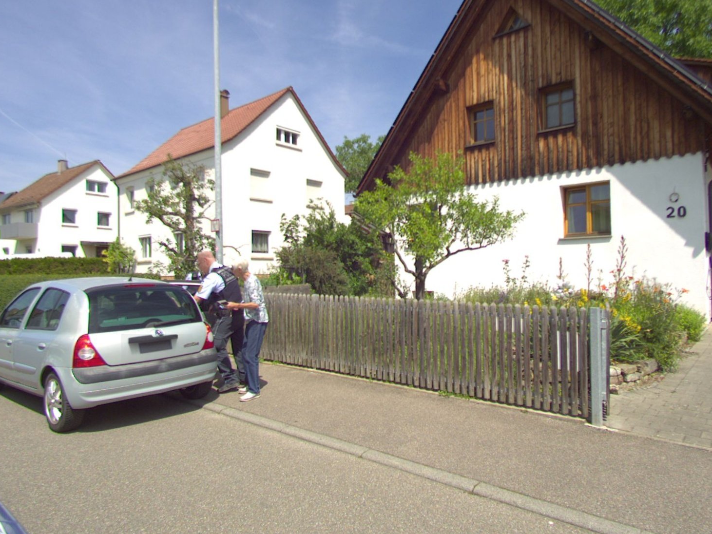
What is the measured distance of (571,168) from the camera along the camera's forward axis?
469 inches

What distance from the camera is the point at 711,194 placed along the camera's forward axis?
10648 millimetres

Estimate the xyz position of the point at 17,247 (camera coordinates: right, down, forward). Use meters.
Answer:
(-26.76, -1.47, 39.29)

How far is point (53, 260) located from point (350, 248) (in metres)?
25.7

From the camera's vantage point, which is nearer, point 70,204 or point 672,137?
point 672,137

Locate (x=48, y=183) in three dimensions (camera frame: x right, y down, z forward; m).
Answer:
(-25.48, -6.70, 40.99)

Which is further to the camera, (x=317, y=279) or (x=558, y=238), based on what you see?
(x=317, y=279)

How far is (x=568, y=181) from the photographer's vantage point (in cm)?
1200

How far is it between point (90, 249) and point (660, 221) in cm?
4055

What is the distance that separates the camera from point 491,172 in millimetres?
13320

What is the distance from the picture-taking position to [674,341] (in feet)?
21.1

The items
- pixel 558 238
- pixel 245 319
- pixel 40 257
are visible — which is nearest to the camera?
pixel 245 319

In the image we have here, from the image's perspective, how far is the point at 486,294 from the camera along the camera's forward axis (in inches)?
467

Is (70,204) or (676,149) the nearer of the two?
(676,149)

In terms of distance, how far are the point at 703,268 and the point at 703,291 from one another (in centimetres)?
46

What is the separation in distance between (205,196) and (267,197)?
12782 mm

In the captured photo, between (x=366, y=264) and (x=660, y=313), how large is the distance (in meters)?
10.1

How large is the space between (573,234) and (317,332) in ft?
24.9

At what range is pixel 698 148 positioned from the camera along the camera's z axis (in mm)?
10171

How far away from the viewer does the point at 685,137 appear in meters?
10.3

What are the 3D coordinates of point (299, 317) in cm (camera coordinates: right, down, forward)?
(-78, 70, 691)

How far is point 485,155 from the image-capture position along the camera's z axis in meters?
13.4

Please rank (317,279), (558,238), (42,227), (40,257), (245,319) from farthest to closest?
(42,227) → (40,257) → (317,279) → (558,238) → (245,319)
